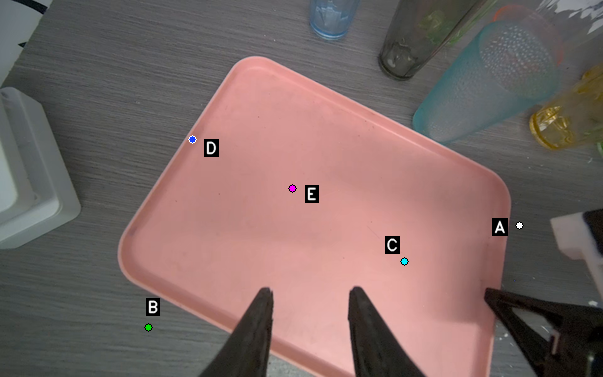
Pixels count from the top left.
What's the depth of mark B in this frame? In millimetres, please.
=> 197 mm
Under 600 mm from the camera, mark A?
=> yes
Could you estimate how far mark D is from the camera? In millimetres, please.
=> 240 mm
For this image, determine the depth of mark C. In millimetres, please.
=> 241 mm
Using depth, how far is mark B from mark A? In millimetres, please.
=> 435 mm
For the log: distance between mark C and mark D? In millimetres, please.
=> 274 mm
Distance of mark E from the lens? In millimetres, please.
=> 245 mm
